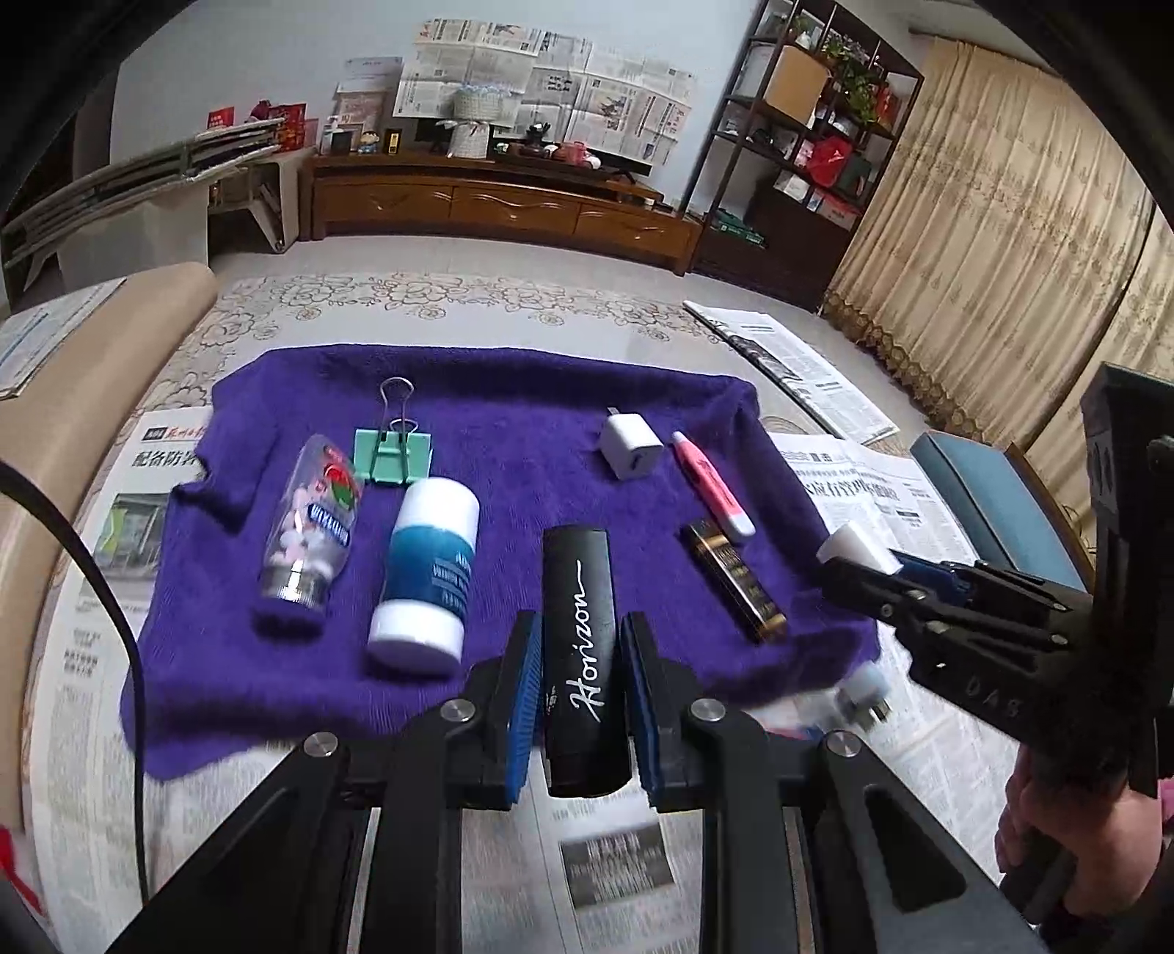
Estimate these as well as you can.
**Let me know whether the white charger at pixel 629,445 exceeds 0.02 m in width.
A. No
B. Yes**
B

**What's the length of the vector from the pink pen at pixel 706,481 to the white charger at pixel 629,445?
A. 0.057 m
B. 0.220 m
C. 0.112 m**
A

